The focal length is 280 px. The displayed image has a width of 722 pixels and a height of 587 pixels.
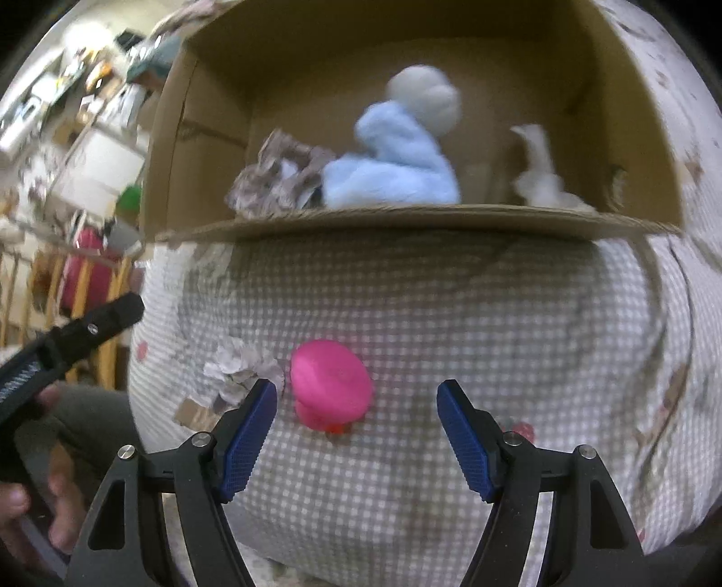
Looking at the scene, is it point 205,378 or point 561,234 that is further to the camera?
point 205,378

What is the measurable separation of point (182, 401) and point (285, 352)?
0.118 meters

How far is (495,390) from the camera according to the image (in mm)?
124

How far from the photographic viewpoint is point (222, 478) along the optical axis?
60mm

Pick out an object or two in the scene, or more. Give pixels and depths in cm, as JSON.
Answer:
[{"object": "pink rounded soft toy", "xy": [331, 384], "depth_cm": 12.8}]

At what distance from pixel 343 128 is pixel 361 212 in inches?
5.58

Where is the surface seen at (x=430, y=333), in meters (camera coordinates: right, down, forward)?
(0.037, 0.010, 0.141)

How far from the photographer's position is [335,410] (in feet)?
0.410

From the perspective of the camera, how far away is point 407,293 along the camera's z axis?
0.147 m

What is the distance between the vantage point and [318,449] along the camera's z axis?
150 millimetres

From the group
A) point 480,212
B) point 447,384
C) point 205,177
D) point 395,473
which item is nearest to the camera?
point 480,212

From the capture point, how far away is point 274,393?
0.368 feet

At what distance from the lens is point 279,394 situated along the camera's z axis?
0.167m

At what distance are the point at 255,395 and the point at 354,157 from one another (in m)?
0.128

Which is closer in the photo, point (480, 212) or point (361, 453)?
point (480, 212)

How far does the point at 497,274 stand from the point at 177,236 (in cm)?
17.3

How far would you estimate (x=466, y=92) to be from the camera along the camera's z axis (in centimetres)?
14.1

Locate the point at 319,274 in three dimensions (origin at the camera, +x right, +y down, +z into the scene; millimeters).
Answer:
(-24, -24, 169)
